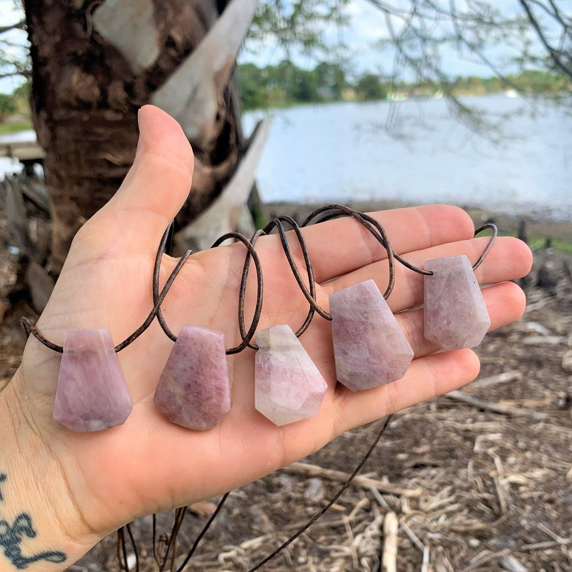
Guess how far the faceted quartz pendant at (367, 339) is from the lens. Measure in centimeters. 22.0 cm.
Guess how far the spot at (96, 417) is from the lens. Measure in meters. 0.202 m.
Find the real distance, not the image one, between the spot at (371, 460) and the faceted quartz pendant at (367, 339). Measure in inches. 4.6 in.
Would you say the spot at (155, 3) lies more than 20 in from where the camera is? No.
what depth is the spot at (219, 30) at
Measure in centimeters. 28.4 cm.
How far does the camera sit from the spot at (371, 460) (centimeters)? 31.6 cm.
